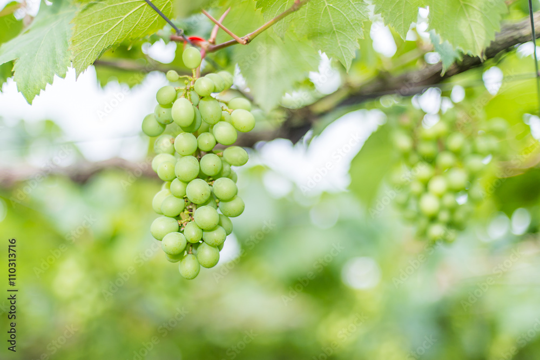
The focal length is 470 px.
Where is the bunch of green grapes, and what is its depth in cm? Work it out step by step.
Position in the image: (197, 166)
Endpoints: (192, 278), (198, 52)
Apparent size = √((198 - 192)² + (278 - 52)²) = 226 px
Physical size ≈ 17.0 cm
Distance from the camera = focal length × physical size / apparent size = 470 × 17.0 / 226 = 35.4 cm
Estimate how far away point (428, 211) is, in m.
0.517
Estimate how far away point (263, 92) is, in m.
0.464
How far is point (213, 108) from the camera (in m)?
0.352
